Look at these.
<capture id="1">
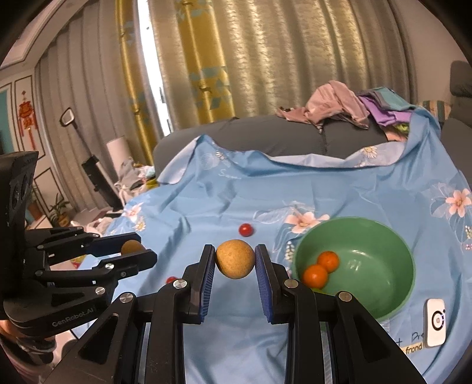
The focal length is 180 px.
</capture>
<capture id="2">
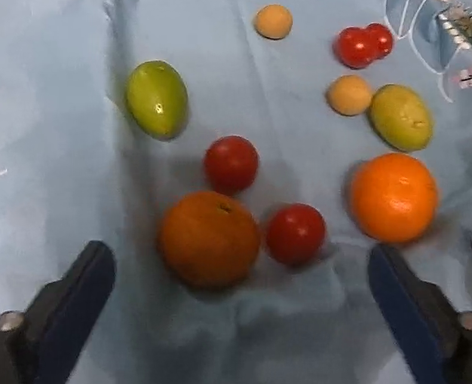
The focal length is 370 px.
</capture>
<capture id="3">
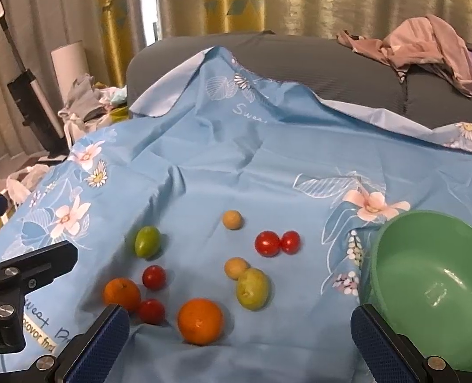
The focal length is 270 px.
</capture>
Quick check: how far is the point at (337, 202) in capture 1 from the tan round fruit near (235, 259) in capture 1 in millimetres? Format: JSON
{"value_mm": 422}
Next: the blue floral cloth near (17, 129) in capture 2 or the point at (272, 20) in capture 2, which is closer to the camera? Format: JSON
{"value": "blue floral cloth near (17, 129) in capture 2"}
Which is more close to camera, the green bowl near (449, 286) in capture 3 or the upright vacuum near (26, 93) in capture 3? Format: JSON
{"value": "green bowl"}
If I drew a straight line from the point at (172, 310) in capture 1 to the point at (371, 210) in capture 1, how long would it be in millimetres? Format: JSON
{"value_mm": 513}
